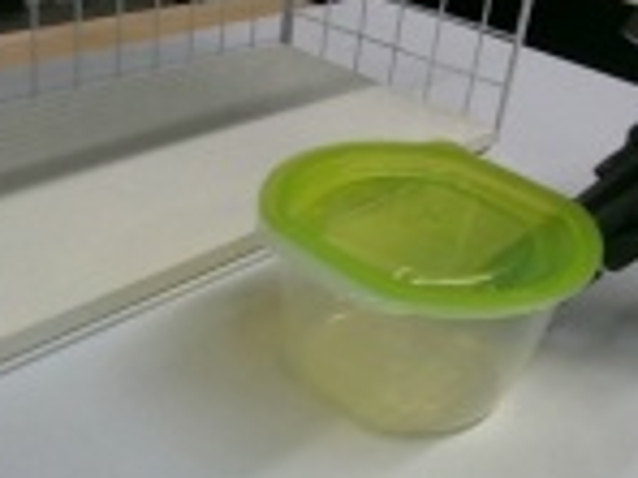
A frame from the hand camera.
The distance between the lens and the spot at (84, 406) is 29 cm.
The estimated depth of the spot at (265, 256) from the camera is 38 cm.
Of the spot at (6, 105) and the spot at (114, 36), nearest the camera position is the spot at (6, 105).
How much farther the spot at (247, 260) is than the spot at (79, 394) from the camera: 8 cm.
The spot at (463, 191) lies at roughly 33 cm from the camera.
